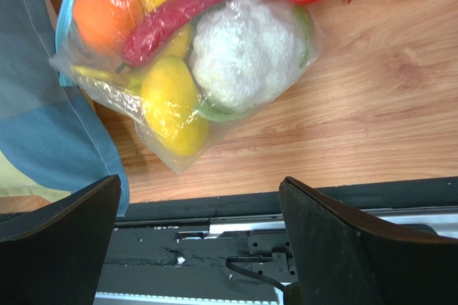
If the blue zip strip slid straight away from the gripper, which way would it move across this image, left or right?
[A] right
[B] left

[B]

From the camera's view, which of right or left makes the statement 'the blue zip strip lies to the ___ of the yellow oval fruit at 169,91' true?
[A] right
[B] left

[B]

